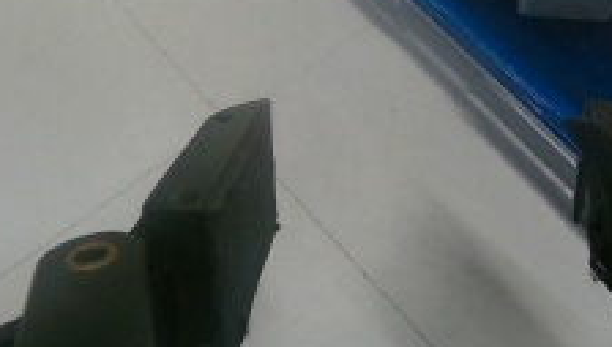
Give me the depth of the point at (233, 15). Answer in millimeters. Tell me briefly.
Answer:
The depth is 173mm.
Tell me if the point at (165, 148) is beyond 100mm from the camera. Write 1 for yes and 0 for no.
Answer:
1
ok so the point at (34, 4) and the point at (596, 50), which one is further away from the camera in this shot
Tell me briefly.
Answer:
Farther: the point at (34, 4)
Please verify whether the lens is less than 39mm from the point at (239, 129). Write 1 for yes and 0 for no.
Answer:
0
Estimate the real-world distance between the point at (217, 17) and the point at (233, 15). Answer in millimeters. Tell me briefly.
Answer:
Close to 5mm.
